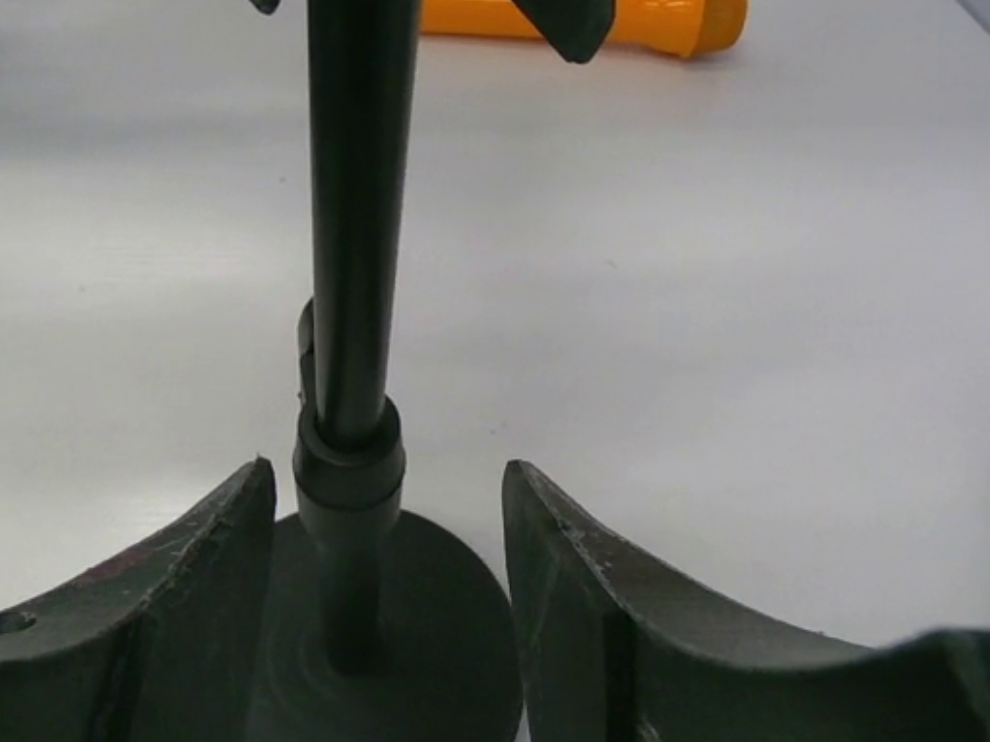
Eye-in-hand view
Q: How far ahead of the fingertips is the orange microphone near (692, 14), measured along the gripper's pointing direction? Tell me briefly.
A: 0.380 m forward.
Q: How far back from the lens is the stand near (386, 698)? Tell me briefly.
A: That's 0.239 m.
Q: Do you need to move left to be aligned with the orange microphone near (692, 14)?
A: no
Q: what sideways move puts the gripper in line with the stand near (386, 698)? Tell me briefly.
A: I'd say 0.004 m left.
